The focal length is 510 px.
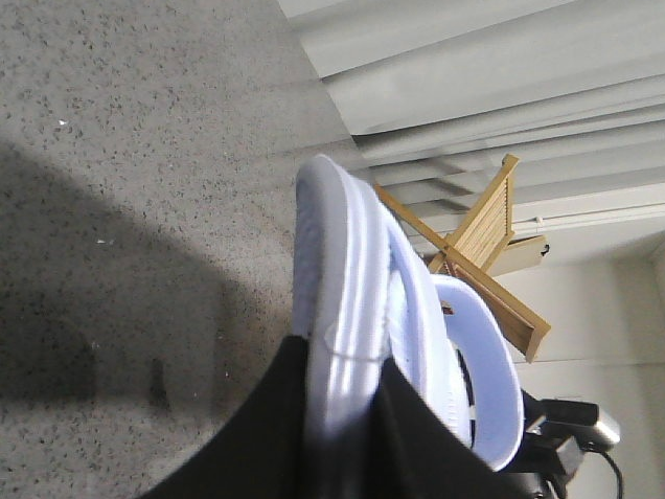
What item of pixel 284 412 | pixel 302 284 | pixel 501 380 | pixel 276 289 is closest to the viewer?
pixel 284 412

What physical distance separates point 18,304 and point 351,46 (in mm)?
565

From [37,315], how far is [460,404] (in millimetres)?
183

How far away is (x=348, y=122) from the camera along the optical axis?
2.836 feet

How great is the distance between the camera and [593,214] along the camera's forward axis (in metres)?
1.348

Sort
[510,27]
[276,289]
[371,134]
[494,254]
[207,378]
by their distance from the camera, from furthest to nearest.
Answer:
1. [494,254]
2. [371,134]
3. [510,27]
4. [276,289]
5. [207,378]

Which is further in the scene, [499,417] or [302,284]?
[499,417]

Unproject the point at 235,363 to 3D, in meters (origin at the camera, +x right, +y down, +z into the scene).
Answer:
(-0.075, 0.088, 0.403)

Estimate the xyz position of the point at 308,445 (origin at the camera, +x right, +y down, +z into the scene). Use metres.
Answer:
(-0.004, 0.033, 0.089)

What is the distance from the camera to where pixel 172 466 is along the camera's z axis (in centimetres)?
31.3

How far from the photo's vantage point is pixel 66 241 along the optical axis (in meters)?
0.250

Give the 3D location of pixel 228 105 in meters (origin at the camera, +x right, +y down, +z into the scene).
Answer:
(-0.089, -0.123, 0.436)

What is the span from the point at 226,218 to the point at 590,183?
3.330ft

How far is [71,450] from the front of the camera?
24.2 centimetres

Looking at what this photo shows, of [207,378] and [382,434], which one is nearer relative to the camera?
[382,434]

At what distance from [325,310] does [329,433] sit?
21 millimetres

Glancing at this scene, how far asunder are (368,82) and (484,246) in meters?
0.540

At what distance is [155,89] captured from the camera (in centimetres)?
33.4

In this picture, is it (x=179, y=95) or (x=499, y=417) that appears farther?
(x=179, y=95)

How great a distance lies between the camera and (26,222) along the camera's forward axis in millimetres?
230

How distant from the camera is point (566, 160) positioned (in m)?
1.060

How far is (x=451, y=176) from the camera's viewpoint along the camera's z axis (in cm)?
111.5

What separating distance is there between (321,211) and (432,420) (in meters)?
0.052
